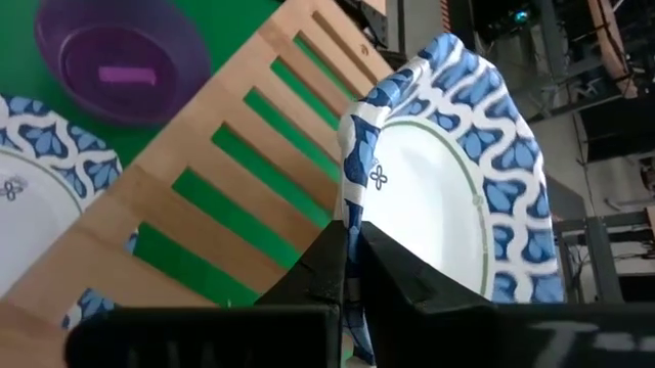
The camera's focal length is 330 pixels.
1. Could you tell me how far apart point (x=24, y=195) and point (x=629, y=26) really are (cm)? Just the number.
384.8
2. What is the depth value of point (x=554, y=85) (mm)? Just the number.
2769
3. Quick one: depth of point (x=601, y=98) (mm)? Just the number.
2743
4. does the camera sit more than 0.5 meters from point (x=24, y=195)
no
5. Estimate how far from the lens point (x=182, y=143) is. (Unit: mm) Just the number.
134
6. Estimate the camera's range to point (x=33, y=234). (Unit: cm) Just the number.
22.4
